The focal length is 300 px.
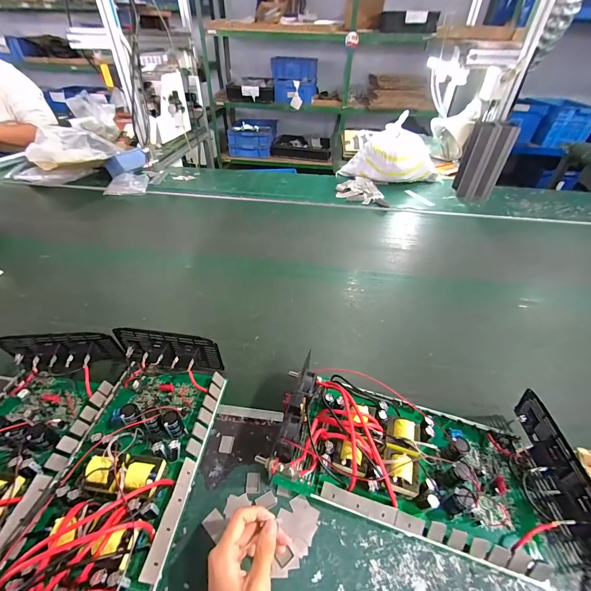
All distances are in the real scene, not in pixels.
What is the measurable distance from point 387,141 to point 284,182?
47.7cm

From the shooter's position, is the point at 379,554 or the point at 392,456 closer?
the point at 379,554

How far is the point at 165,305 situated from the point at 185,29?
5.575 ft

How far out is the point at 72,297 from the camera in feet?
2.23

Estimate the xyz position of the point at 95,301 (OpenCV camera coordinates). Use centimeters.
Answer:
(-45.7, 1.4, 68.1)

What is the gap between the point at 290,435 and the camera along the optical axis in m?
0.40

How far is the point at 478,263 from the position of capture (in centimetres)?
92.1

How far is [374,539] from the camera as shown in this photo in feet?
1.21

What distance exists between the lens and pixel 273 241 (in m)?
1.06

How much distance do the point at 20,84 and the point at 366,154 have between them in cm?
164.7

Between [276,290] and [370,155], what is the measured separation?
0.80 meters

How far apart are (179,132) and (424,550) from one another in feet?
6.29

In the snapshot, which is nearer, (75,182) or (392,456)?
(392,456)

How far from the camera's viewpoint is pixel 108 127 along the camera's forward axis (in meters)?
1.38

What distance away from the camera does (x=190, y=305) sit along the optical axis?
2.393 feet

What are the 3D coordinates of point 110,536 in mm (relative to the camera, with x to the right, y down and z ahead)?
(-203, 264, 327)

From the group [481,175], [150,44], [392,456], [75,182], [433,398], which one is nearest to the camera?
[392,456]

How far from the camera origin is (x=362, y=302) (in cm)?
69.3

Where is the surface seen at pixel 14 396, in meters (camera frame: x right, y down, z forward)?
(-0.469, 0.168, 0.497)

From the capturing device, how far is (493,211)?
1064mm

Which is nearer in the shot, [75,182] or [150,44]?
[75,182]

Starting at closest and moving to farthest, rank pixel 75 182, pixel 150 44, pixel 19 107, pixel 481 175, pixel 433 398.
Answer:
pixel 433 398
pixel 481 175
pixel 75 182
pixel 19 107
pixel 150 44

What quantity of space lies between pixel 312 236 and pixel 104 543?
90.9 cm
